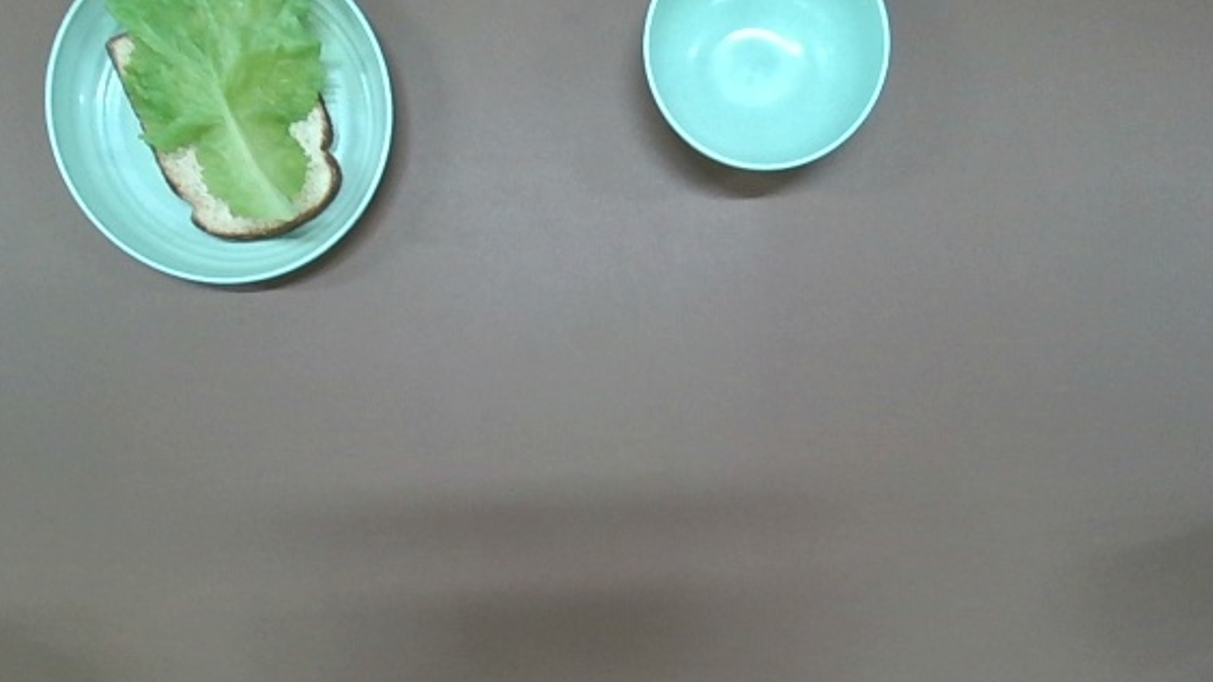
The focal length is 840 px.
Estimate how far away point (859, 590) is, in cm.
54.0
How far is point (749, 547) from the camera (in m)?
0.536
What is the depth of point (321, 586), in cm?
53.3
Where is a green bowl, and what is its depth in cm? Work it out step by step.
Pixel: (766, 24)
Edges: (644, 44), (889, 44)
Size in pixels = 889 - 644 = 245 px
Actual size ≈ 13.6 cm
Depth = focal length * actual size / size in pixels = 840 * 13.6 / 245 = 46.6 cm
